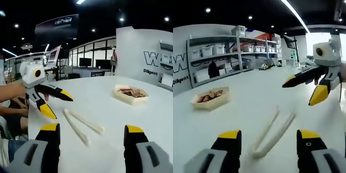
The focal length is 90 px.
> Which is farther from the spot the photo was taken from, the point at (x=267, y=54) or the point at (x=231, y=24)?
point at (x=267, y=54)
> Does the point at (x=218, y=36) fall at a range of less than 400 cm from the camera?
Yes
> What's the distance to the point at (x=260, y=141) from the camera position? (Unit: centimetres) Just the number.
14
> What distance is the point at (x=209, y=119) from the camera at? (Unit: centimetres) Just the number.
23
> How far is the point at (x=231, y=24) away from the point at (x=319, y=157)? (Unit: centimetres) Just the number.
375
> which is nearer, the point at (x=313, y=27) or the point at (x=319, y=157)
point at (x=319, y=157)
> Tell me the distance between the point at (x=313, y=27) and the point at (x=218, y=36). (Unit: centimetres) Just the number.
481
